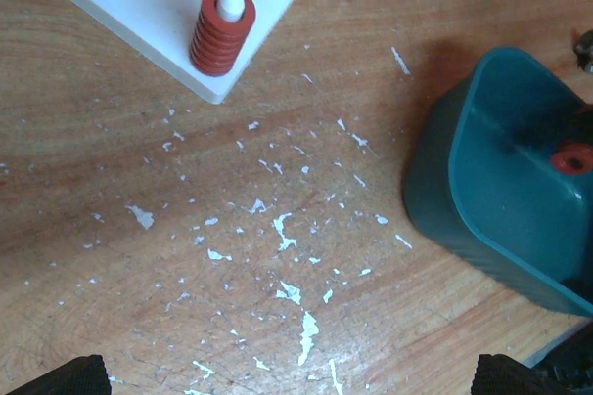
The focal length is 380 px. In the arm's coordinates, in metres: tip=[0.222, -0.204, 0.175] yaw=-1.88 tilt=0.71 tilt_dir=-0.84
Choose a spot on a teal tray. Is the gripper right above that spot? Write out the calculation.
Teal tray: pixel (485, 195)
Spot straight below the gripper: (191, 328)
Offset right in the picture ≈ 0.262 m
Offset up in the picture ≈ 0.111 m
Picture right, in the arm's axes = (cos(yaw), sin(yaw)) = (cos(-1.88), sin(-1.88)) = (-0.304, -0.953)
Picture up, in the arm's axes = (-sin(yaw), cos(yaw)) = (0.953, -0.304)
Move = offset right × picture right + offset up × picture up = 0.262 × (-0.304, -0.953) + 0.111 × (0.953, -0.304) = (0.026, -0.283) m
New position = tip + move = (0.222, -0.204) + (0.026, -0.283) = (0.248, -0.487) m
Distance to move = √(0.026² + (-0.283)²) = 0.284 m
Lined up (within 0.02 m)? 0.284 ≥ 0.02, so no
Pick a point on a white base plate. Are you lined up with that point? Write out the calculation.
White base plate: pixel (157, 26)
Spot straight below the gripper: (191, 328)
Offset right in the picture ≈ -0.031 m
Offset up in the picture ≈ 0.189 m
Picture right, in the arm's axes = (cos(yaw), sin(yaw)) = (cos(-1.88), sin(-1.88)) = (-0.304, -0.953)
Picture up, in the arm's axes = (-sin(yaw), cos(yaw)) = (0.953, -0.304)
Move = offset right × picture right + offset up × picture up = -0.031 × (-0.304, -0.953) + 0.189 × (0.953, -0.304) = (0.190, -0.028) m
New position = tip + move = (0.222, -0.204) + (0.190, -0.028) = (0.412, -0.232) m
Distance to move = √(0.190² + (-0.028)²) = 0.192 m
Lined up (within 0.02 m)? 0.192 ≥ 0.02, so no
